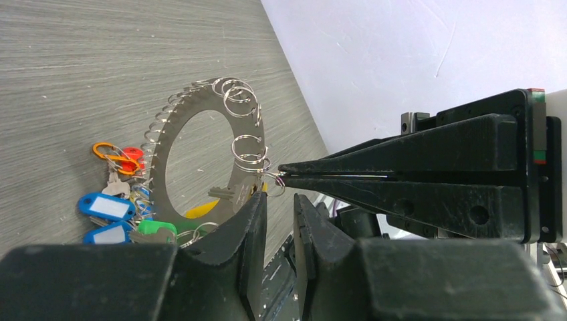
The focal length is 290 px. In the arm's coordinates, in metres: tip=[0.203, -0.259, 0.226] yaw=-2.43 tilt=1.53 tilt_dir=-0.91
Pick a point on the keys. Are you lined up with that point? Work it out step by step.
Keys: pixel (110, 207)
Where the gripper would land if lowered vertically: (278, 196)
Offset right in the picture ≈ -0.008 m
Offset up in the picture ≈ 0.047 m (measured in the arm's xy plane; from this camera angle, the point appears below the landing spot)
Picture right, in the arm's axes = (cos(yaw), sin(yaw)) = (cos(-2.43), sin(-2.43)) = (-0.757, -0.653)
Picture up, in the arm's axes = (-sin(yaw), cos(yaw)) = (0.653, -0.757)
Move = offset right × picture right + offset up × picture up = -0.008 × (-0.757, -0.653) + 0.047 × (0.653, -0.757) = (0.037, -0.030) m
Target = tip + move = (0.203, -0.259) + (0.037, -0.030) = (0.240, -0.289) m
Length of the move = √(0.037² + (-0.030)²) = 0.048 m
Lined up (within 0.02 m)? 0.048 ≥ 0.02, so no
